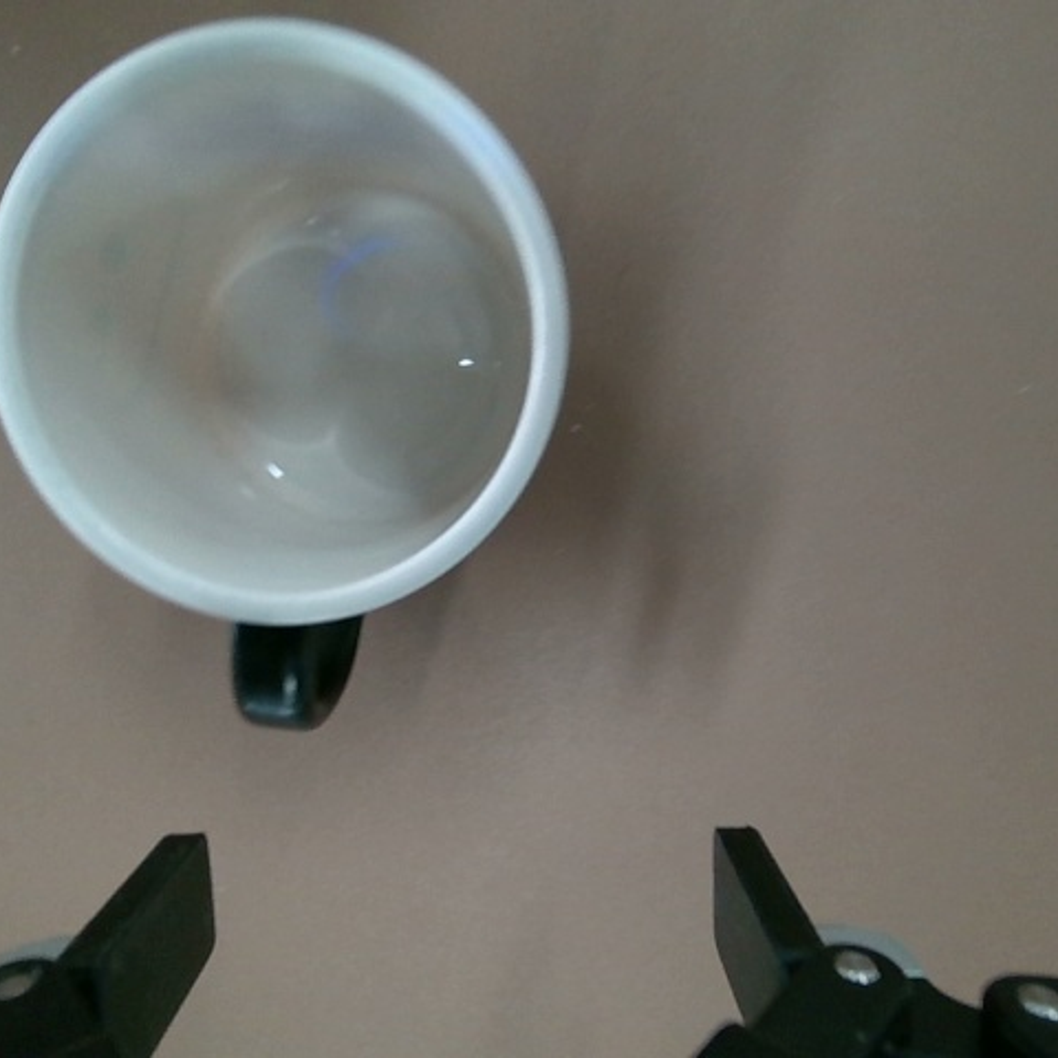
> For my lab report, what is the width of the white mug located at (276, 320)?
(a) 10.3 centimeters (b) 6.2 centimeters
(a)
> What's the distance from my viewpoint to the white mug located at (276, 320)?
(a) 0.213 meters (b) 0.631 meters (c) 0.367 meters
(a)
